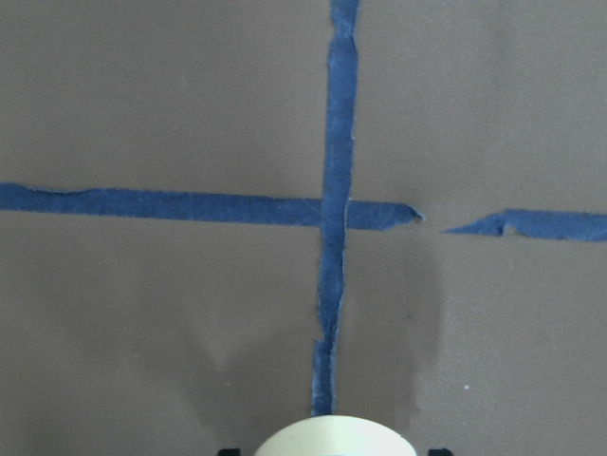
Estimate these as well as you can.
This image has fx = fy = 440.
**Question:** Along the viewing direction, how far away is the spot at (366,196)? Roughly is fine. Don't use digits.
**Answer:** Sixteen centimetres.

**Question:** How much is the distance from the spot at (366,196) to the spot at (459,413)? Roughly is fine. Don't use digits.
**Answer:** Nine centimetres.

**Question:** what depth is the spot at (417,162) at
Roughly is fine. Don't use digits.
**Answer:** Sixteen centimetres.

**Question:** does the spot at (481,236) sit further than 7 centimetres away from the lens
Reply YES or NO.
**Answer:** YES.

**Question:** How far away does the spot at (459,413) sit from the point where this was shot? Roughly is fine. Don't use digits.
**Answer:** Seventeen centimetres.

